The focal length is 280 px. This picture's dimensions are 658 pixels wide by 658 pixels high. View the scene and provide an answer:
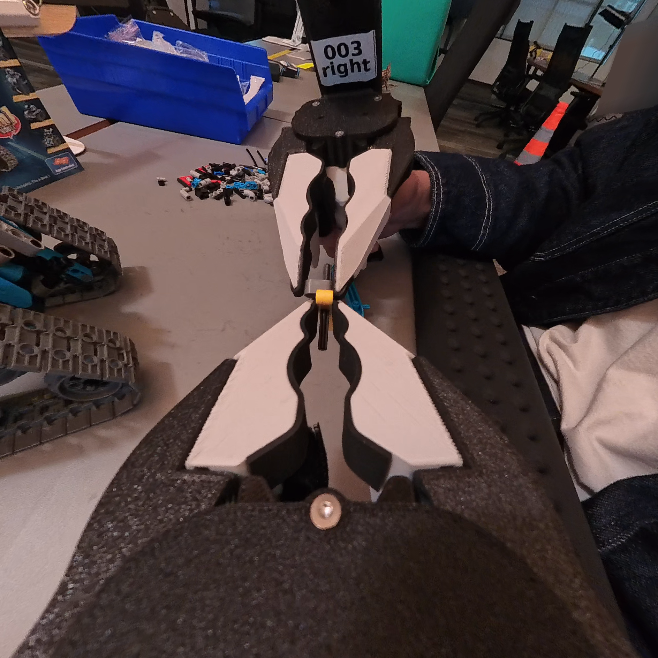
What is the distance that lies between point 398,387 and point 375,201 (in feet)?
0.372

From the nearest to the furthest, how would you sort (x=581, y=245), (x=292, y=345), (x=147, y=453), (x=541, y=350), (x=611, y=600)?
1. (x=147, y=453)
2. (x=292, y=345)
3. (x=611, y=600)
4. (x=581, y=245)
5. (x=541, y=350)

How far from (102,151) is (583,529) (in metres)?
0.640

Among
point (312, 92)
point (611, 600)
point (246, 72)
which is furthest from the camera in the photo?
point (312, 92)

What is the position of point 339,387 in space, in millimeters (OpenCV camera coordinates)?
(8, 46, 221)

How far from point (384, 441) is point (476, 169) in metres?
0.330

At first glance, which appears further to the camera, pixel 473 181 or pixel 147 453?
pixel 473 181

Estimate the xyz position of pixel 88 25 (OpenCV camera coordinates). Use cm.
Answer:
(-39.6, -49.7, 46.2)

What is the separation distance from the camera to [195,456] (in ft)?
0.212

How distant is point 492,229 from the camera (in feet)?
1.004

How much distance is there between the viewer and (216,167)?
1.323 ft

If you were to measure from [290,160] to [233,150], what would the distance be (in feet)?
1.220

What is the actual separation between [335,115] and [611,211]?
26.8 cm

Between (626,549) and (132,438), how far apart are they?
318mm

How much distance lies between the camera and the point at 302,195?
16.5 cm

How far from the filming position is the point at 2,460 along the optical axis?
0.159 metres

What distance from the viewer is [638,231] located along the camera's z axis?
245 millimetres

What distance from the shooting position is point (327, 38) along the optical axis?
0.548 ft

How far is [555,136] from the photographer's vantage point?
118.80 inches

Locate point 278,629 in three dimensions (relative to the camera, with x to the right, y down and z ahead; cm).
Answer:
(-0.7, 4.2, 3.9)

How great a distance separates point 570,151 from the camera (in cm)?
31.6

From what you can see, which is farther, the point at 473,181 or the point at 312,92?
the point at 312,92

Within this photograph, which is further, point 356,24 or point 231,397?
point 356,24
